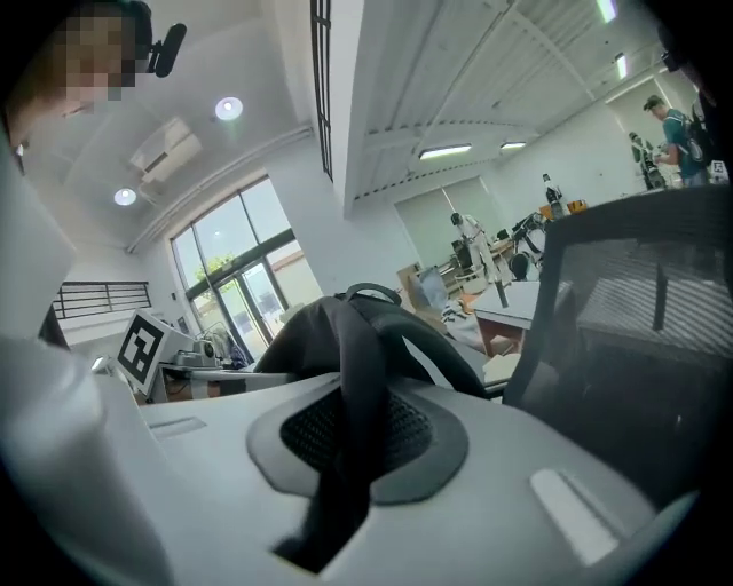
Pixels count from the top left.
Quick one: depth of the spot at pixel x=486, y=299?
1.06 metres
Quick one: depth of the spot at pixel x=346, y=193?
2.77 metres
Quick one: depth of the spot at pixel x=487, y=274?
3.11 metres
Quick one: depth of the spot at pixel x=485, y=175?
4.04 metres
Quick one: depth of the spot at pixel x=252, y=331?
3.88 metres
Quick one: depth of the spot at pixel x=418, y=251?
3.96 metres
